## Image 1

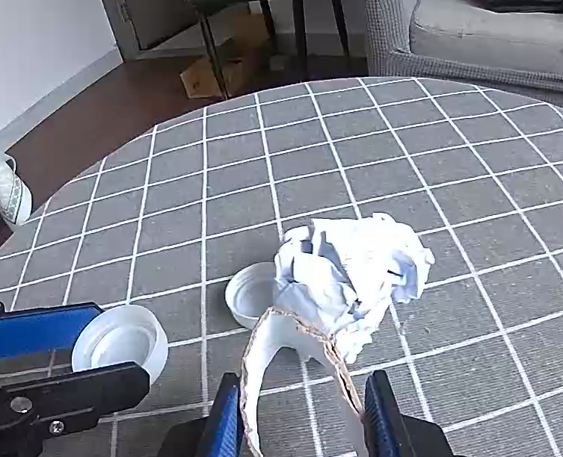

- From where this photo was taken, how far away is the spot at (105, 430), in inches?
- That's 7 in.
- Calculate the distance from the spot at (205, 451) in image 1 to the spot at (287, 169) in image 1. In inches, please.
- Roughly 8 in in a straight line.
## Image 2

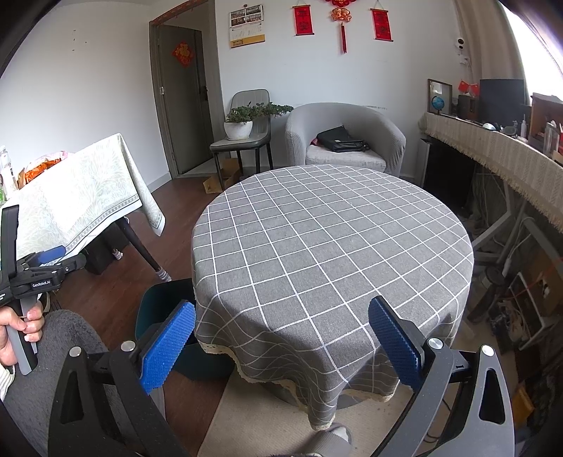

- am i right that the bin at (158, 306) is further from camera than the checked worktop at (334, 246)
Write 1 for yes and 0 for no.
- 1
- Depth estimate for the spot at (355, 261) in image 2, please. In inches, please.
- It's 10 in away.
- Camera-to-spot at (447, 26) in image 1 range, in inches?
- It's about 34 in away.
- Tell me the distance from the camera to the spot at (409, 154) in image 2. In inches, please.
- About 59 in from the camera.
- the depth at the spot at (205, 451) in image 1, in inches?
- It's about 3 in away.
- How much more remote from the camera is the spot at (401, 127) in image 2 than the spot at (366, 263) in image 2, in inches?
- Something like 45 in.
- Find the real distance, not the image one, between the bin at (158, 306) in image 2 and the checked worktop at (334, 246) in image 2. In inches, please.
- Just about 23 in.
